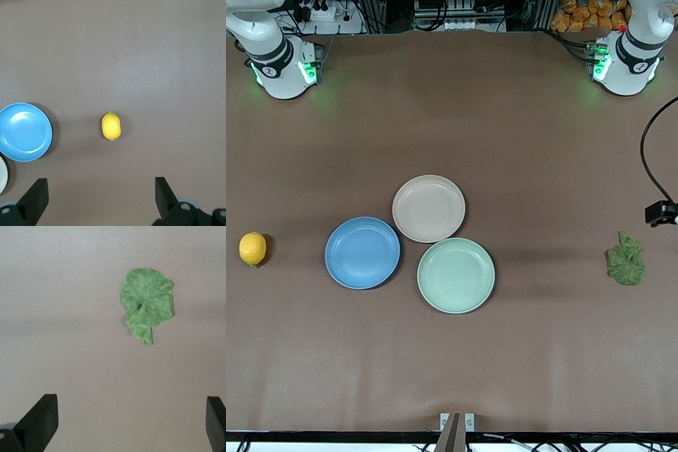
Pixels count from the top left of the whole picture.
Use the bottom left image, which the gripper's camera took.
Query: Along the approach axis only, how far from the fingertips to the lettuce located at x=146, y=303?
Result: Approx. 311 millimetres.
